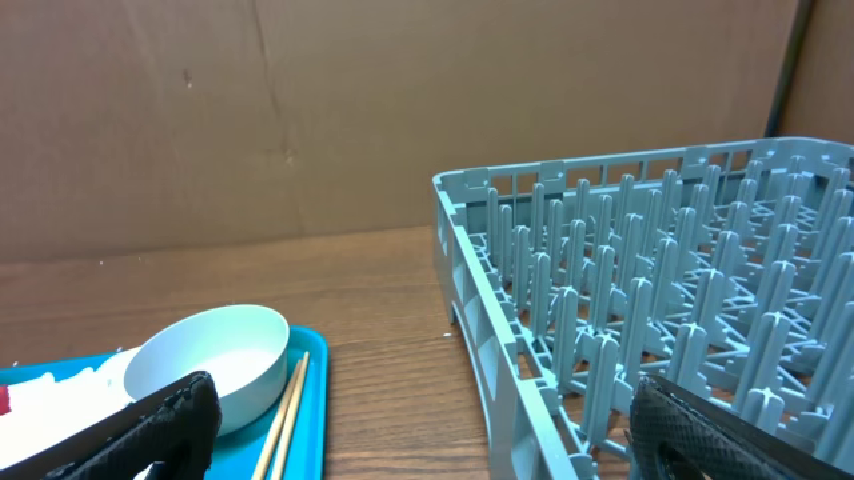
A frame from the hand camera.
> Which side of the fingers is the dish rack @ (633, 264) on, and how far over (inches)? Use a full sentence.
To line the gripper up with the dish rack @ (633, 264), it needs to move 7 inches to the right.
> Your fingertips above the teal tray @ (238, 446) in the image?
Yes.
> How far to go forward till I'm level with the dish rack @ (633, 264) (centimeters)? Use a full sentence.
To be level with the dish rack @ (633, 264), the gripper must still advance 28 centimeters.
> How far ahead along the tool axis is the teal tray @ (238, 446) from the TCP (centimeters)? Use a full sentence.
Along the tool axis, the teal tray @ (238, 446) sits beyond the tool tip by 15 centimeters.
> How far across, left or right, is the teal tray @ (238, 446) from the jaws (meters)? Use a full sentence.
Lining my fingers up with the teal tray @ (238, 446) takes a sideways move of 0.13 meters to the left.
